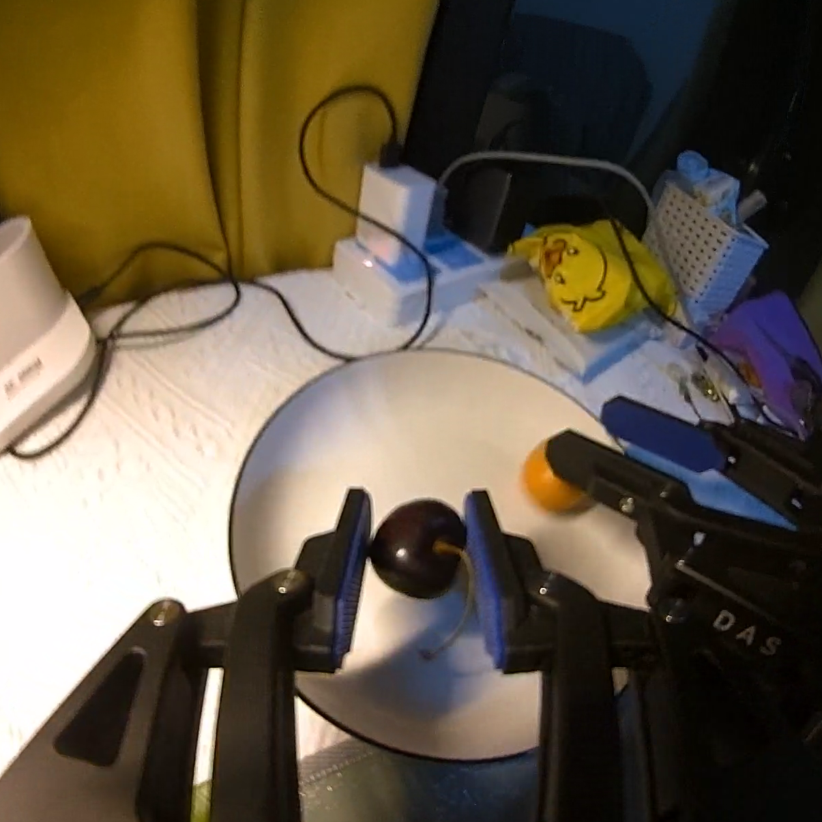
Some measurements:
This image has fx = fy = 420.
the cherry width - 2.4 cm
depth reading for the cherry - 10.0 cm
the plate range from camera - 18.2 cm
range the cherry at pixel column 417, row 556 to the plate at pixel column 348, row 402 - 9.5 cm
